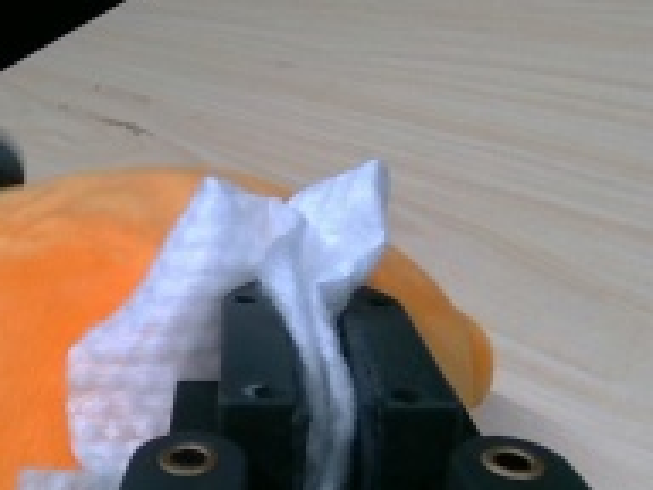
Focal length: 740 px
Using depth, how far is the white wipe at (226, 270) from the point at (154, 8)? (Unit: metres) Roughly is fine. 0.49 meters
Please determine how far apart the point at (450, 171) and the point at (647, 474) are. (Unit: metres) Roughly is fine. 0.14 meters
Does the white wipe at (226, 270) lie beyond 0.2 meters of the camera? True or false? false
